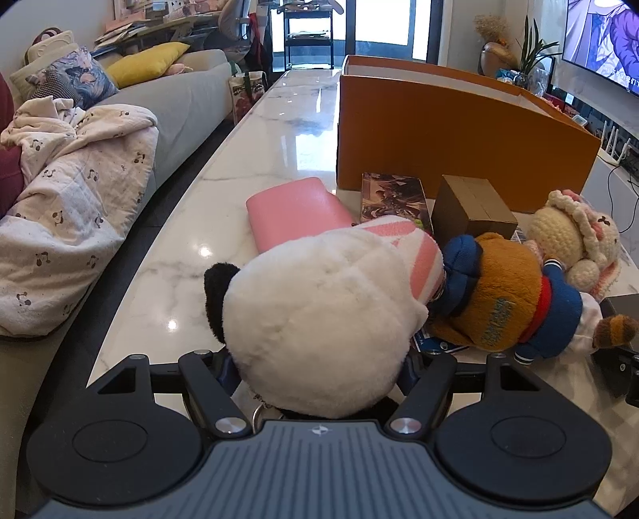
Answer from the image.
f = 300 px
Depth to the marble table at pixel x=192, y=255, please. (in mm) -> Roughly 225 millimetres.
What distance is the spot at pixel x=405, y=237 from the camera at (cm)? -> Roughly 10.8 centimetres.
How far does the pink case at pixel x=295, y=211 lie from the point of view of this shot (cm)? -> Roughly 22.7 centimetres.
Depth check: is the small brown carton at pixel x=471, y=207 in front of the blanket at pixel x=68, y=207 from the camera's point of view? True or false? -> True.
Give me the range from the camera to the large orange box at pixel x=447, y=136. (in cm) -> Roughly 23.2 centimetres.
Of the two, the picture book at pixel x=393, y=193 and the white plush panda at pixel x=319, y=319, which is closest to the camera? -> The white plush panda.
